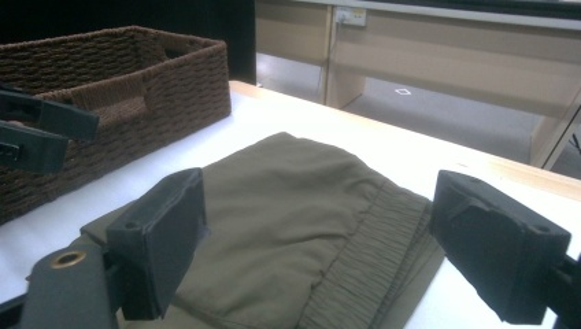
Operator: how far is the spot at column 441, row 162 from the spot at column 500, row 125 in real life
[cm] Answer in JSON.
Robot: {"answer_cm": 201.8}
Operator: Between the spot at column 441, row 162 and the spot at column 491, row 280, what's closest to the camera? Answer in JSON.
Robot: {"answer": "spot at column 491, row 280"}
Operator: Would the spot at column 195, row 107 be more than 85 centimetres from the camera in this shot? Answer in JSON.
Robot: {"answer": false}
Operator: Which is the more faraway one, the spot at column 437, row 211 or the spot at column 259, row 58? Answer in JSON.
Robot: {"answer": "spot at column 259, row 58"}
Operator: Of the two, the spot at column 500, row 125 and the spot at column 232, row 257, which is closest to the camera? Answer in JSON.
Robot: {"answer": "spot at column 232, row 257"}
